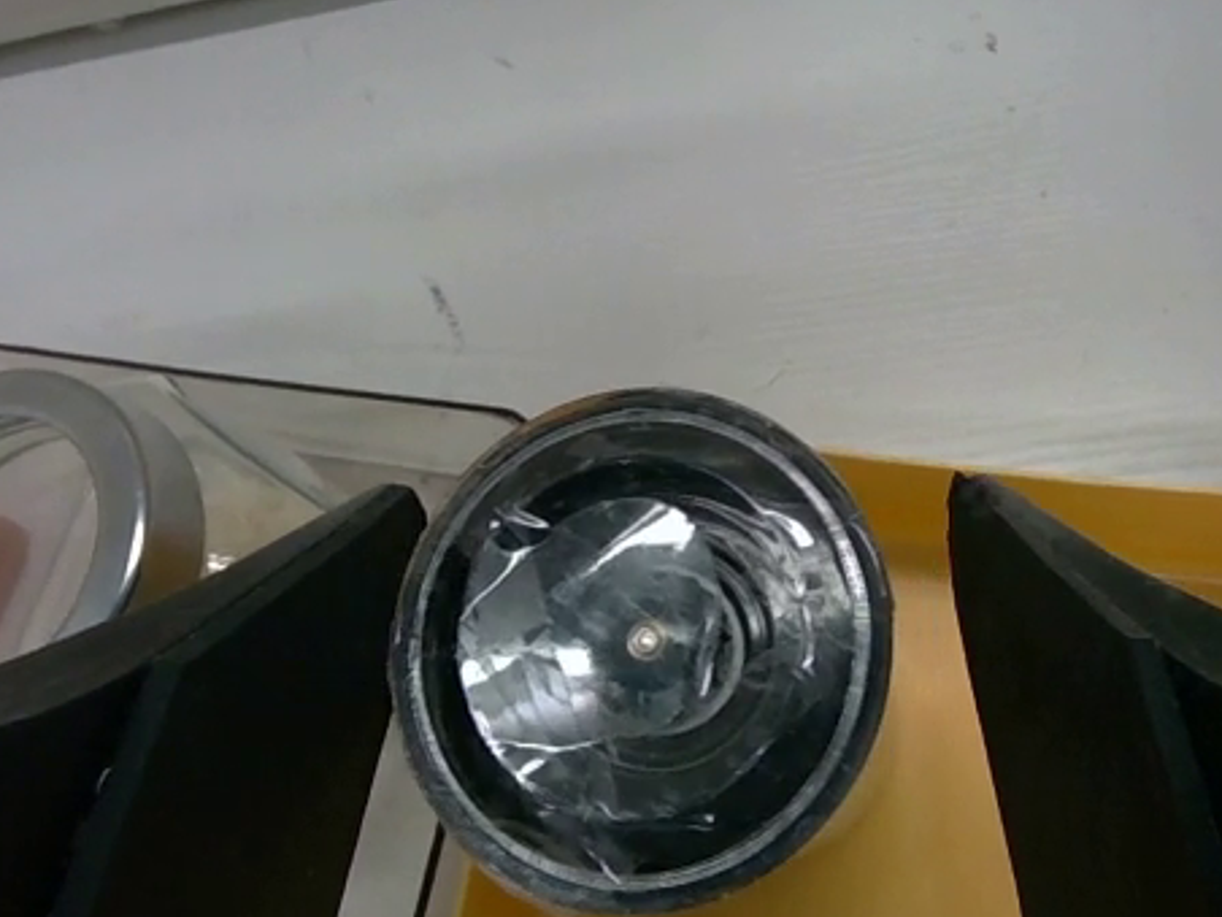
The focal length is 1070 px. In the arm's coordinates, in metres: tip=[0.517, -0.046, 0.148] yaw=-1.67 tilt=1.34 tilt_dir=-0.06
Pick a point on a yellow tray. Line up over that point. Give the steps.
Yellow tray: pixel (893, 912)
Where the gripper would land: (684, 503)
Offset right in the picture ≈ 0.022 m
Offset up in the picture ≈ -0.052 m
Picture right, in the arm's axes = (cos(yaw), sin(yaw)) = (cos(-1.67), sin(-1.67)) = (-0.099, -0.995)
Picture up, in the arm's axes = (-sin(yaw), cos(yaw)) = (0.995, -0.099)
Move = offset right * picture right + offset up * picture up = 0.022 * (-0.099, -0.995) + (-0.052) * (0.995, -0.099) = (-0.054, -0.017) m
New position = tip + move = (0.517, -0.046) + (-0.054, -0.017) = (0.463, -0.063) m
Distance to move = sqrt((-0.054)^2 + (-0.017)^2) = 0.057 m
Lined up before moving (within 0.02 m)? 0.057 >= 0.02, so no
